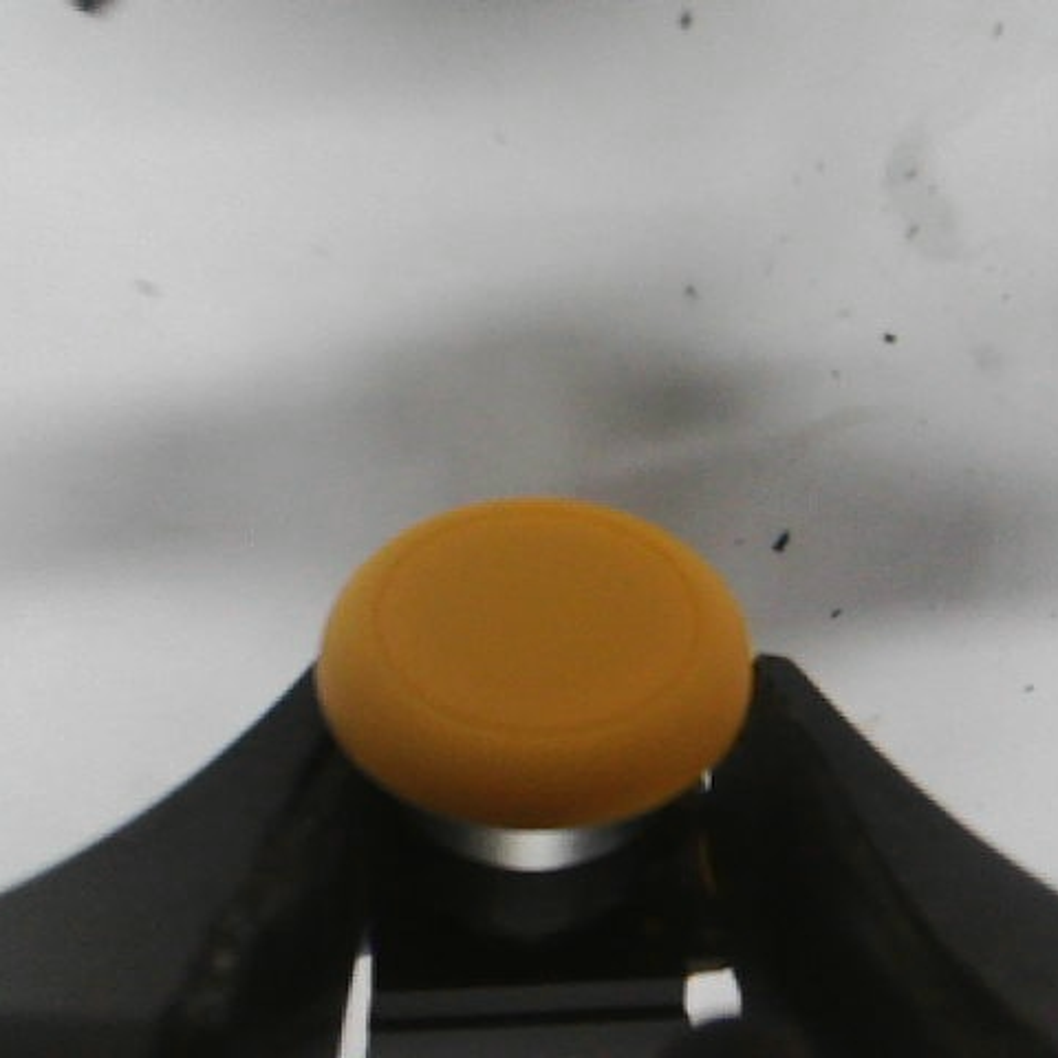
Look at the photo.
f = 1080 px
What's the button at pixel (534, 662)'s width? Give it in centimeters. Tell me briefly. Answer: From the image, the width of the button at pixel (534, 662) is estimated at 3.7 centimeters.
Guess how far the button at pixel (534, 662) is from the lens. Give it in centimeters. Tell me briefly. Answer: The button at pixel (534, 662) lies at roughly 9.0 centimeters from the camera.
